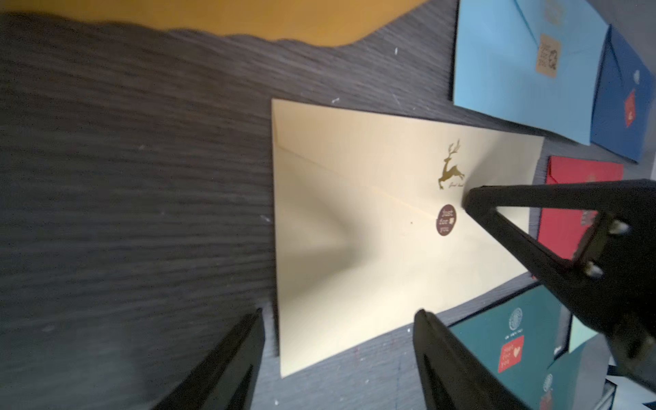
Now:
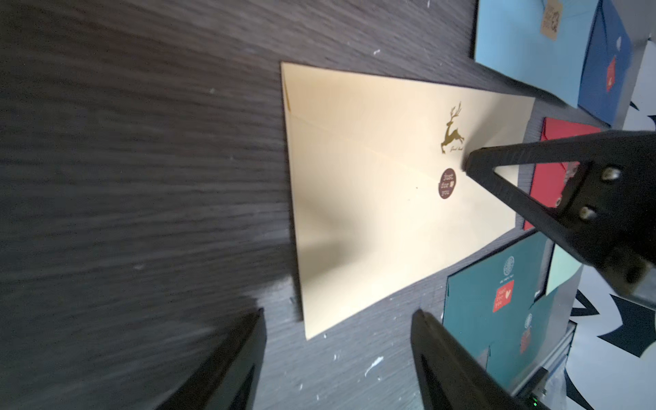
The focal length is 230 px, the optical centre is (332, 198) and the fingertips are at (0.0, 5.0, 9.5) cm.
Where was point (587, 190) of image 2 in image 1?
[596, 242]
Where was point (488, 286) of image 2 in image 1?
[492, 341]
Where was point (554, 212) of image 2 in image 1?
[562, 263]
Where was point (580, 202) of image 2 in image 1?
[589, 255]
